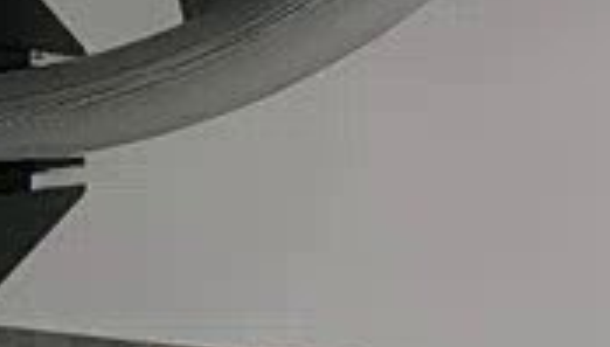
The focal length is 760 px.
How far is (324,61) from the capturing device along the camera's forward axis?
0.117 m

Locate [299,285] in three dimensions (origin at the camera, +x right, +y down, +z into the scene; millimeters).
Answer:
(-2, 58, 404)

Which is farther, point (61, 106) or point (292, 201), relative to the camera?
point (292, 201)

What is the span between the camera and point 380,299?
0.392 meters

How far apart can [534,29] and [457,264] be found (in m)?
0.123

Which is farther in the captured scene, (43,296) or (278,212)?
(43,296)

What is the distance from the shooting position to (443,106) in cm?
37.3

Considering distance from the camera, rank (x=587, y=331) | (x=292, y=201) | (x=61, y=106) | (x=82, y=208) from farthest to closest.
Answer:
(x=82, y=208)
(x=292, y=201)
(x=587, y=331)
(x=61, y=106)

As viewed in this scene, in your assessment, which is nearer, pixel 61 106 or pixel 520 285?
pixel 61 106

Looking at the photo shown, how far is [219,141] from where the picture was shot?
41.1 cm

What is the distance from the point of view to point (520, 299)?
1.216 ft

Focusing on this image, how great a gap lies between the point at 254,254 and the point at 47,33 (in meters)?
0.282

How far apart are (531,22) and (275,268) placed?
0.182 metres

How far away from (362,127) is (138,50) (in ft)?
0.909

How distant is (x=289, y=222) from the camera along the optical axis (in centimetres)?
40.3

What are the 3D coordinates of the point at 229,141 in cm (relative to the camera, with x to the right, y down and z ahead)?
(-3.9, -1.7, 40.9)

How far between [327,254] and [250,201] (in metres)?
0.050

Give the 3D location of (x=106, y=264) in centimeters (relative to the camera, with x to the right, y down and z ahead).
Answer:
(-10.8, 5.0, 43.8)

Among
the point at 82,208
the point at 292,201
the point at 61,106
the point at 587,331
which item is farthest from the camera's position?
the point at 82,208

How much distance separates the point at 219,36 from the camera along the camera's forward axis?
11.1cm

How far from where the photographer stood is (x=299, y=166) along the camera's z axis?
0.398 metres

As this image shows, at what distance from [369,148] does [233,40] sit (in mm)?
279

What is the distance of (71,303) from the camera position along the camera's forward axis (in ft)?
1.465
